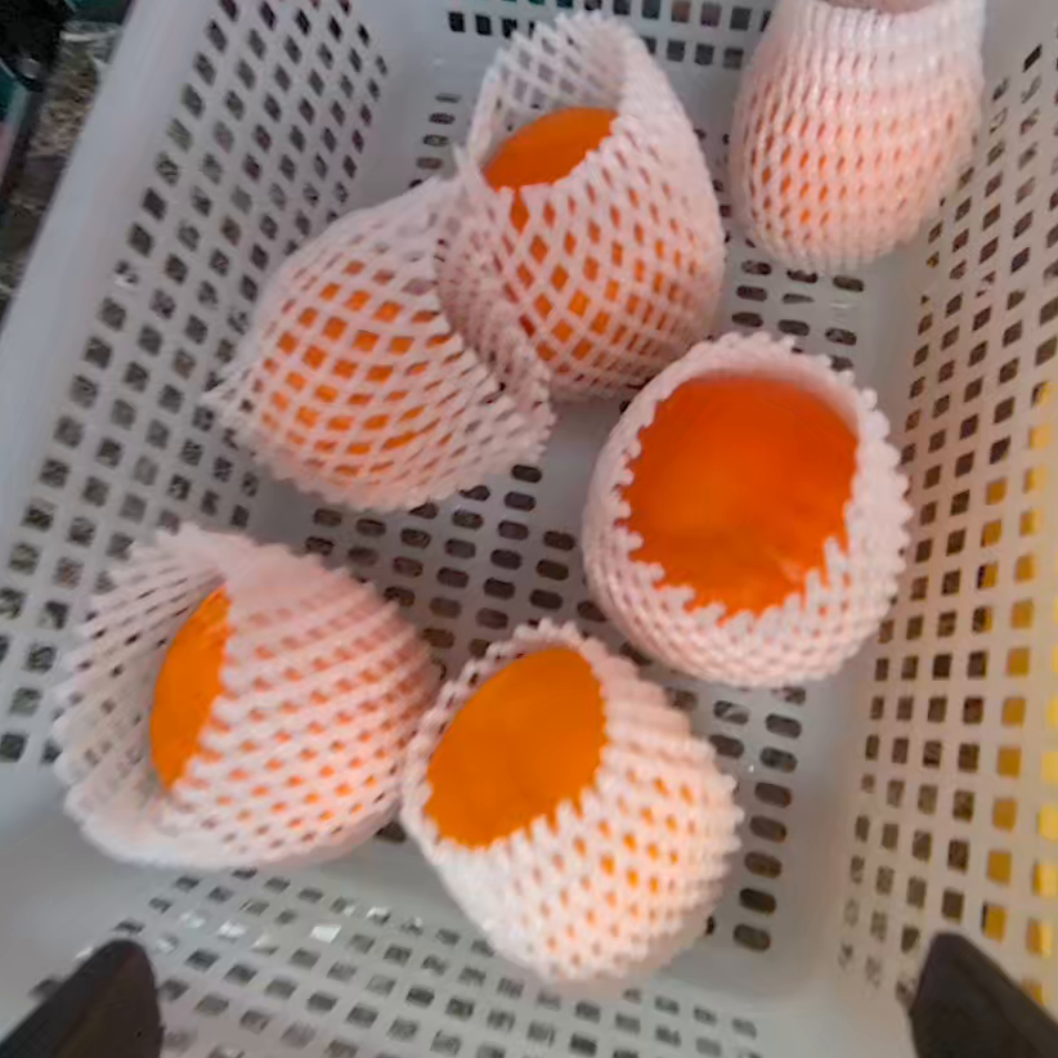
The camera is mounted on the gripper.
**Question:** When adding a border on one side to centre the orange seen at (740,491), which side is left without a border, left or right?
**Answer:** left

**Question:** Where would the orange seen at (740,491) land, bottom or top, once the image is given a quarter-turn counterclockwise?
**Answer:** top

